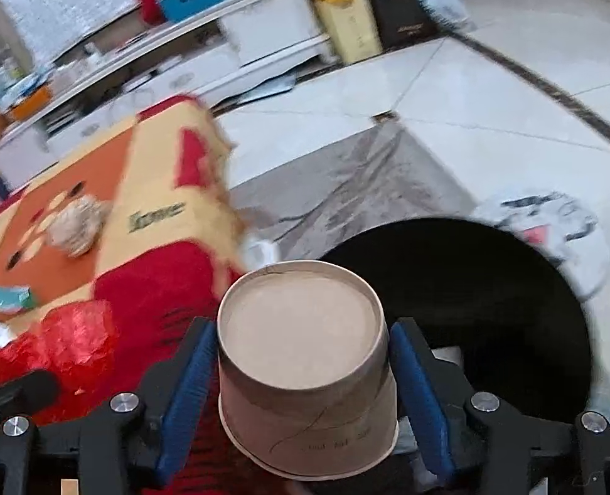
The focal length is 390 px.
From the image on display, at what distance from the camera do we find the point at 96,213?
13.77 inches

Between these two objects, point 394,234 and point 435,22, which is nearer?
point 394,234

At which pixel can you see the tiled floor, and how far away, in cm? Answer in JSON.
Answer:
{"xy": [513, 98], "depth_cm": 112.1}

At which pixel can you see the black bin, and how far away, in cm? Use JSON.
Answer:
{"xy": [532, 317], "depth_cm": 23.8}

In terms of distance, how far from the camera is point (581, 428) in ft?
0.20

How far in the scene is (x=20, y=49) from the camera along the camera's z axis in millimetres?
1570

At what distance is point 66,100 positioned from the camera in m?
1.63

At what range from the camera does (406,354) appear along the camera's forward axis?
0.336ft

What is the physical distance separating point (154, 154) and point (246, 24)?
137.1 cm

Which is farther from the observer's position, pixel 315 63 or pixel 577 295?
pixel 315 63

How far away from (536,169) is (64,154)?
2.06m

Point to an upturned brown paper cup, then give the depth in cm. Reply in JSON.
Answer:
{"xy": [303, 367], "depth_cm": 10.8}

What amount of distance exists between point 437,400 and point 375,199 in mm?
951

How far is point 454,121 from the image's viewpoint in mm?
1127

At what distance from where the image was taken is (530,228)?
582 mm

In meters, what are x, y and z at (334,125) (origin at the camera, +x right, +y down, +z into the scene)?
(0.107, -0.434, 1.328)

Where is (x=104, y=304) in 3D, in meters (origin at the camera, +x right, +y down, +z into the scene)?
(-0.098, 0.029, 0.171)

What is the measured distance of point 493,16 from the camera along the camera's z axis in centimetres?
166.0

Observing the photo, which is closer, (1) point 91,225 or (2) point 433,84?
(1) point 91,225

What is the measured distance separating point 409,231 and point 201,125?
1.184ft
